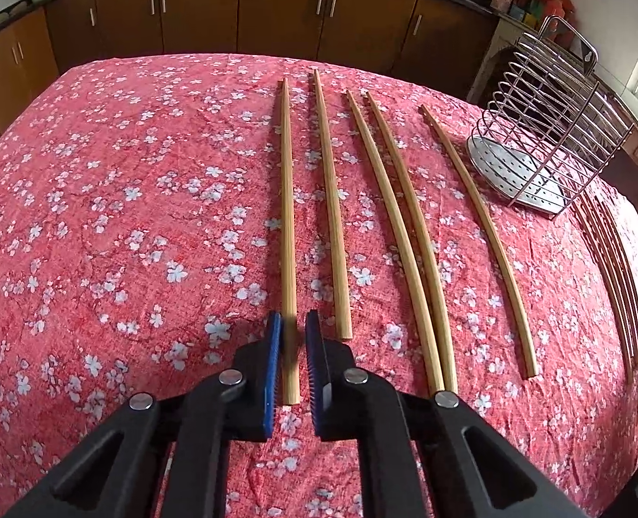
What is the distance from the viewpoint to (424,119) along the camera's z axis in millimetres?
248

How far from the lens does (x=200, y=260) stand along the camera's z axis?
0.13m

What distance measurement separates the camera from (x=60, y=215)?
0.417 feet

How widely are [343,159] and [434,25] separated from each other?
1.28m

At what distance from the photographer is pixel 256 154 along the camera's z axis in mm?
179

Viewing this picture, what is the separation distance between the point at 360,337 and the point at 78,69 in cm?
43.7

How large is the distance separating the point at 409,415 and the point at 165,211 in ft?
0.49

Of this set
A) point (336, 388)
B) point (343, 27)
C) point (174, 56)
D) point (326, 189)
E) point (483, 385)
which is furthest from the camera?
point (343, 27)

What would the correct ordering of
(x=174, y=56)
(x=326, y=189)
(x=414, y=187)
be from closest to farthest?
1. (x=326, y=189)
2. (x=414, y=187)
3. (x=174, y=56)

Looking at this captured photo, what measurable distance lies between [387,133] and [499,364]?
0.18m

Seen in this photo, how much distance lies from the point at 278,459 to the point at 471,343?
11.3 cm

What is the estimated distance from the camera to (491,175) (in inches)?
8.22

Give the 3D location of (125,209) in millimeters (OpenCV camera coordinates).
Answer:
(-110, -27, 139)

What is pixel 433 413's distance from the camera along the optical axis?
0.07 metres

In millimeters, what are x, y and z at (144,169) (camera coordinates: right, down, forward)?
(-110, -56, 156)

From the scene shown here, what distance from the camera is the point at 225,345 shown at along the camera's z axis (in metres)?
0.12

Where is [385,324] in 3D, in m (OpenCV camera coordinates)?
(0.032, 0.031, 0.136)

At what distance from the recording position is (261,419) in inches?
2.60

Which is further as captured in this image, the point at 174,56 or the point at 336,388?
the point at 174,56

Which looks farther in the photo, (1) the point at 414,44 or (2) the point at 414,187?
(1) the point at 414,44

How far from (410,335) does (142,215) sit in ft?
0.51

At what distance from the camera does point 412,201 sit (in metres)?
0.18

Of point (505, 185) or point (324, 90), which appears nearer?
point (505, 185)
